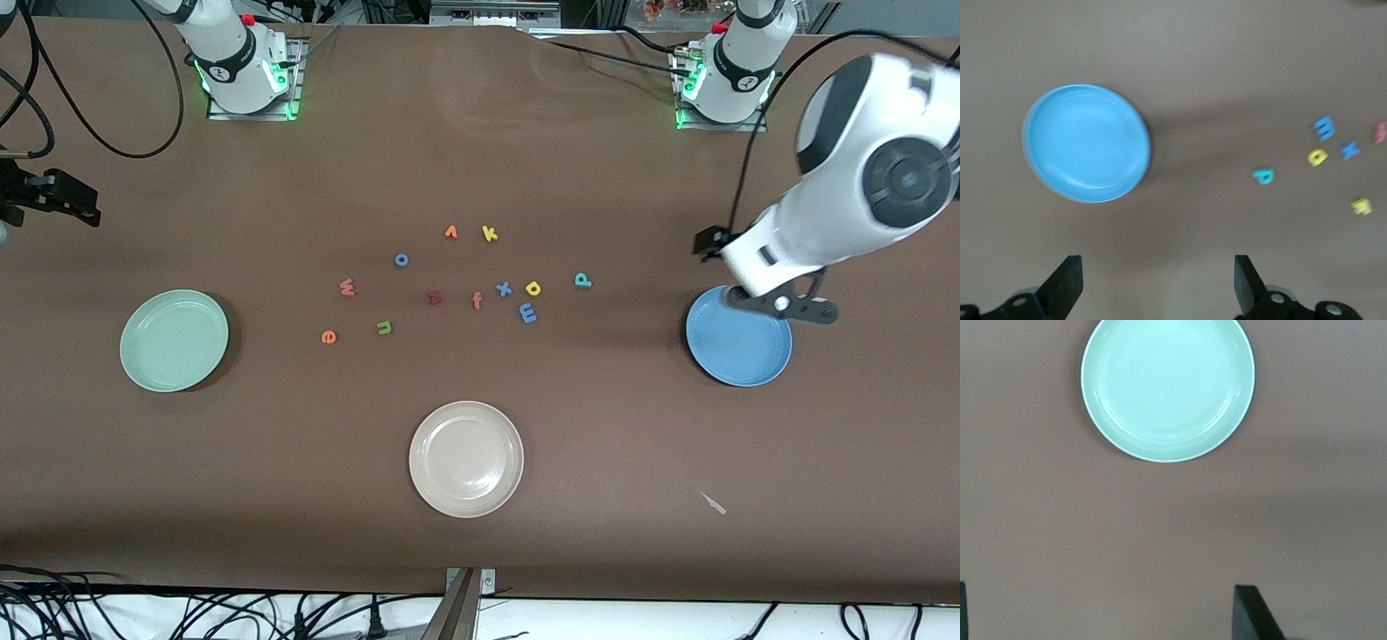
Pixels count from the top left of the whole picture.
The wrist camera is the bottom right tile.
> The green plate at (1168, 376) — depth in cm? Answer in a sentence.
The camera is separated from the green plate at (1168, 376) by 53.7 centimeters.
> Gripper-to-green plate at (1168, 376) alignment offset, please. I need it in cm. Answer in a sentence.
To face the green plate at (1168, 376) head-on, the hand should translate 5.5 centimeters to the right and 8.0 centimeters up.
